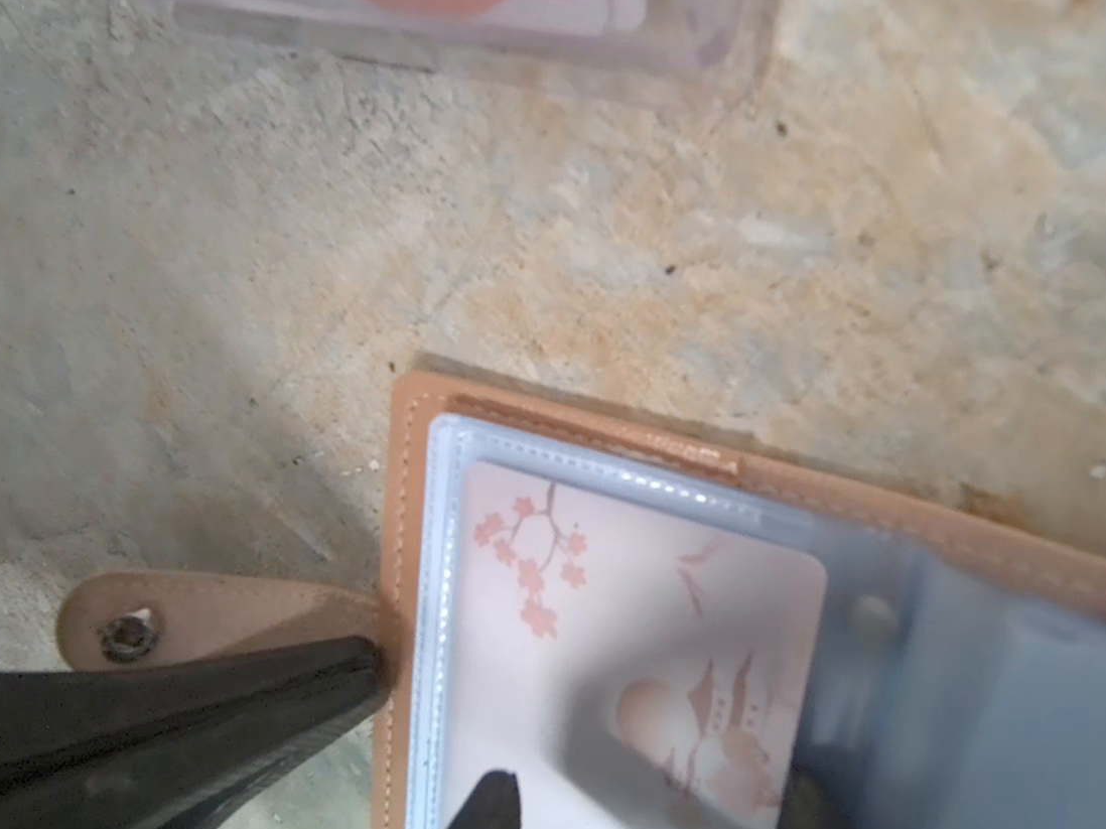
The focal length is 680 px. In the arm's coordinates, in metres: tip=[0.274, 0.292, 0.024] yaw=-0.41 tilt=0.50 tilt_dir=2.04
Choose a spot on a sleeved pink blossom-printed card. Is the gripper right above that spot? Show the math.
Sleeved pink blossom-printed card: pixel (612, 599)
Where the gripper would land: (672, 754)
Error right in the image: about -0.010 m
Error up in the image: about 0.022 m
Image right, in the arm's axes = (cos(yaw), sin(yaw)) = (cos(-0.41), sin(-0.41)) = (0.917, -0.399)
Image up, in the arm's axes = (-sin(yaw), cos(yaw)) = (0.399, 0.917)
Move = error right * image right + error up * image up = -0.010 * (0.917, -0.399) + 0.022 * (0.399, 0.917) = (0.000, 0.024) m
Target = tip + move = (0.274, 0.292) + (0.000, 0.024) = (0.274, 0.316) m
Distance to move = sqrt(0.000^2 + 0.024^2) = 0.024 m
Lined up (within 0.02 m)? 0.024 >= 0.02, so no
